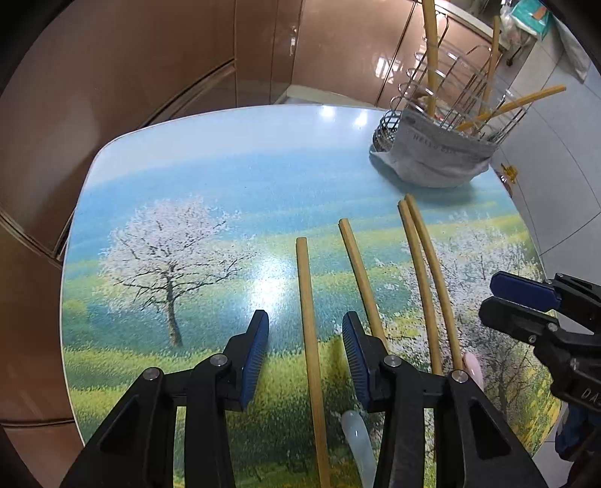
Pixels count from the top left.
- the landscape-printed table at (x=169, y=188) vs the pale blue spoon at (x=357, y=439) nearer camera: pale blue spoon
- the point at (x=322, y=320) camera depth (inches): 6.2
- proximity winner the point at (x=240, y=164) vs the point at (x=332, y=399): point at (x=332, y=399)
